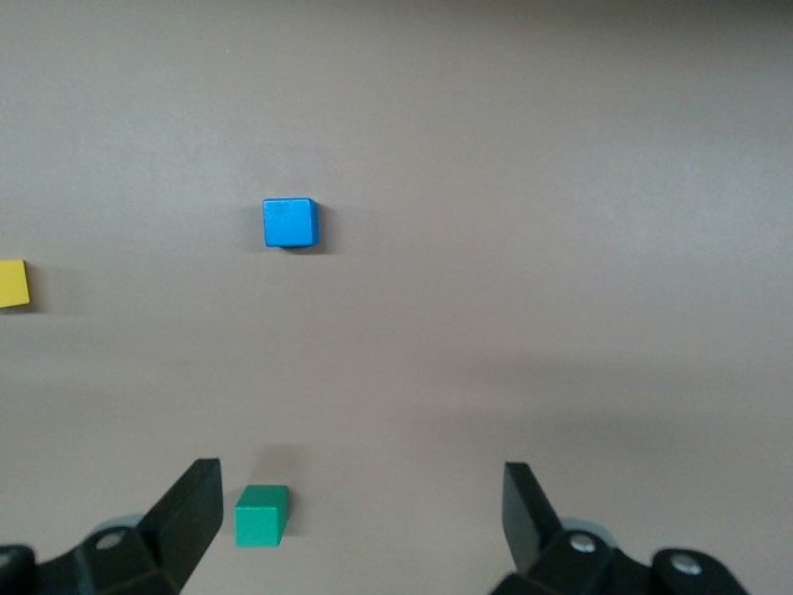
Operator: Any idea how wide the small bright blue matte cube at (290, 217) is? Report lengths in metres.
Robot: 0.055 metres
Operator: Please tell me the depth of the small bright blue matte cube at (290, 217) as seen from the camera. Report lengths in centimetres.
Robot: 49.4 centimetres
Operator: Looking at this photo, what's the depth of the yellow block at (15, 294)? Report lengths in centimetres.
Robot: 52.6 centimetres
